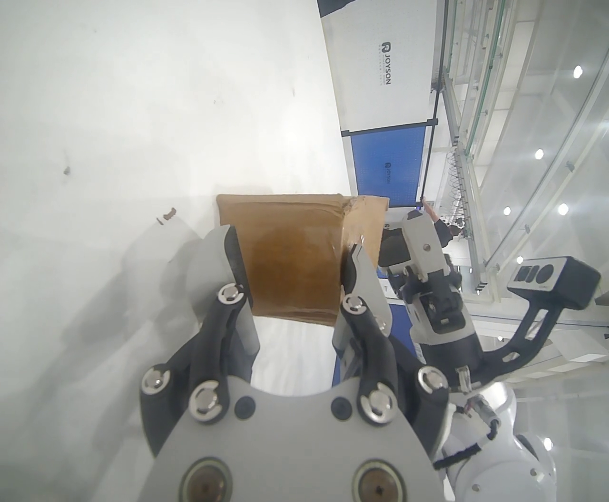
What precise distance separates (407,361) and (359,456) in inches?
1.35

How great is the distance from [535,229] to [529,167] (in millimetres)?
1384

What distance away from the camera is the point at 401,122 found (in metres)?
2.794

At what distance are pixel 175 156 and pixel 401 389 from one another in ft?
0.451

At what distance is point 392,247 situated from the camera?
284mm

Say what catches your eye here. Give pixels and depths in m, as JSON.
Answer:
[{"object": "carton", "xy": [285, 265], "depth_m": 0.122}]

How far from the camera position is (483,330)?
210.44 inches

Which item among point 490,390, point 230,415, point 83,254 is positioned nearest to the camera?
point 230,415

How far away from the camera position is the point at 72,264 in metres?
0.076

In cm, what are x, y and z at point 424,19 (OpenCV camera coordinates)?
(117.7, -212.5, 190.0)

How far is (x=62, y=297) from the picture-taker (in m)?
0.074

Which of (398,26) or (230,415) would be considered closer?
(230,415)

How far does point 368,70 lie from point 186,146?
3093mm

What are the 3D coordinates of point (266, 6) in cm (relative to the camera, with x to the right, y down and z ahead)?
(-2.4, -20.4, 17.6)

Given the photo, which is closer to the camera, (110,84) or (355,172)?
(110,84)

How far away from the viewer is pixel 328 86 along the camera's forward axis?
1.160 feet

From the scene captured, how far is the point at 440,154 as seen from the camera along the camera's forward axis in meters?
5.495

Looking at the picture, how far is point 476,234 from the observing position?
568.9 centimetres
